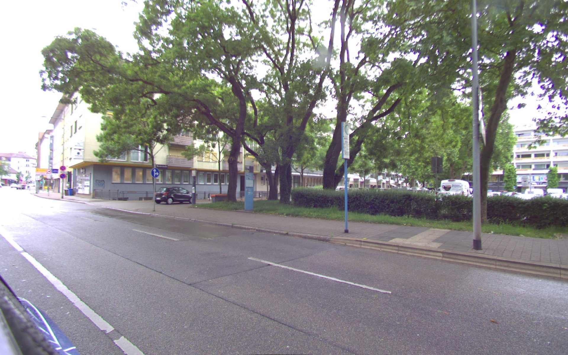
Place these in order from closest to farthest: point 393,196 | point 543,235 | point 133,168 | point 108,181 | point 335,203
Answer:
point 543,235
point 393,196
point 335,203
point 108,181
point 133,168

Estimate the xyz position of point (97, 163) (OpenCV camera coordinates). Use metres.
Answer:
(-19.43, -1.35, 31.50)

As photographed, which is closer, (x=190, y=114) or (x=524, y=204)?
(x=524, y=204)

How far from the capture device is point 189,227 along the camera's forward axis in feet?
37.8

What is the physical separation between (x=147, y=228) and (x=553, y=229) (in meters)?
13.4

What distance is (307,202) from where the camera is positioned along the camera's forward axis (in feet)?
57.1

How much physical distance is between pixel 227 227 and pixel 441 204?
923 cm

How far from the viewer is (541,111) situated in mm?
12713

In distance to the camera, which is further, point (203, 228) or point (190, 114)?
point (190, 114)

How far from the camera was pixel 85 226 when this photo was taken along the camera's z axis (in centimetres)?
1101

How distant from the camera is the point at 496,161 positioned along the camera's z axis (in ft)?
168

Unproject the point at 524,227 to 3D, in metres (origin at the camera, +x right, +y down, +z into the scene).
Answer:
(7.88, 1.59, 9.51)

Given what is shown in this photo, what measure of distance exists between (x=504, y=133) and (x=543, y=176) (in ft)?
154

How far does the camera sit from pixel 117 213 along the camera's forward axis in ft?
56.8

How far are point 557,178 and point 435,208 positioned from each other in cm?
7926

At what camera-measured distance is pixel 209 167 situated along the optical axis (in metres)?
42.7

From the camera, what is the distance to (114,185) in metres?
33.7

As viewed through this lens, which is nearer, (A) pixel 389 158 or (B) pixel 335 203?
(B) pixel 335 203

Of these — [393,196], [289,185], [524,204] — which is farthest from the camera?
[289,185]

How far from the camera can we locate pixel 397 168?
21632mm

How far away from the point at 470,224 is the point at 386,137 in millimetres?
11358

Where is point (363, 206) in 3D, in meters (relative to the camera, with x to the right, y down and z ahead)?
(4.19, 1.44, 14.69)

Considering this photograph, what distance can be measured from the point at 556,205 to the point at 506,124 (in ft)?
151
